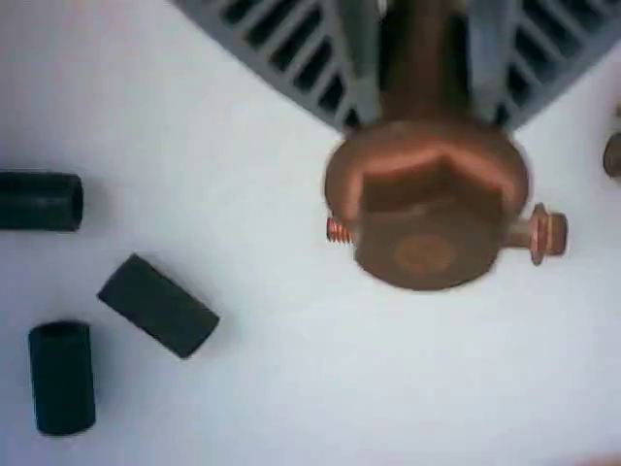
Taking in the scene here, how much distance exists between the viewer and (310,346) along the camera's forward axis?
28.0 cm

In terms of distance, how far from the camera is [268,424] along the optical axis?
268mm

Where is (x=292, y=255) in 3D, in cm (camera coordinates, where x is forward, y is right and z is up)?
(29.6, -0.5, -1.9)

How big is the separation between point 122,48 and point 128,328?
202mm

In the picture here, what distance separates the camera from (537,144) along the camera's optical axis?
12.25 inches

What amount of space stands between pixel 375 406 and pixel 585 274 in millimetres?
160

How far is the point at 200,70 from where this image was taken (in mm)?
323

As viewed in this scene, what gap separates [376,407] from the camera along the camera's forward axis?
0.268 m

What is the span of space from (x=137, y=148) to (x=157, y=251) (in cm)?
7.9

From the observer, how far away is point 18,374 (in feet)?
0.913

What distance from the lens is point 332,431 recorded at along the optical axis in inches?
10.45

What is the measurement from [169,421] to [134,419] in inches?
0.85

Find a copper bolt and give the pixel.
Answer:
(427, 208)

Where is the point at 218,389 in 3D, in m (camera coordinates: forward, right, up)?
(0.274, -0.050, -0.101)

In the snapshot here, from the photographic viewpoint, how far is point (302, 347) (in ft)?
0.919
